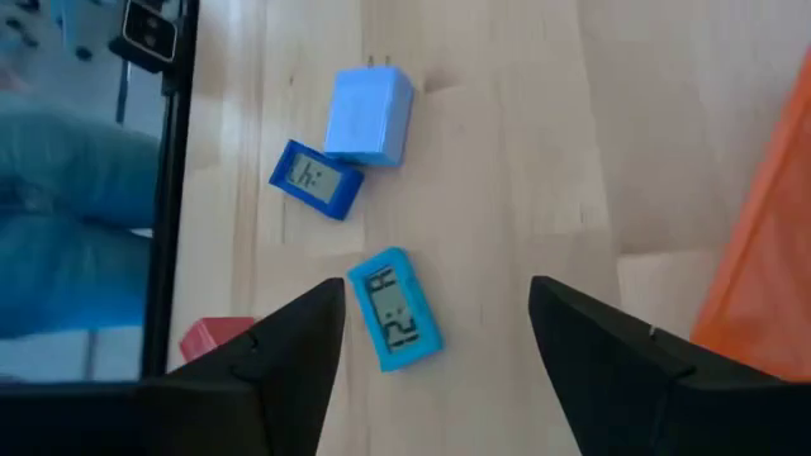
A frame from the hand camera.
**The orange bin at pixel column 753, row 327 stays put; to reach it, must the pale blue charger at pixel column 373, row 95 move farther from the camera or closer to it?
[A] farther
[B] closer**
B

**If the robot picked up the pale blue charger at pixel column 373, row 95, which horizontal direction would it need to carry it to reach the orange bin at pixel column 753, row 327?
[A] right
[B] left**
A

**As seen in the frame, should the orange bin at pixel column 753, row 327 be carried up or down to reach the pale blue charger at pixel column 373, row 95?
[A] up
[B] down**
A

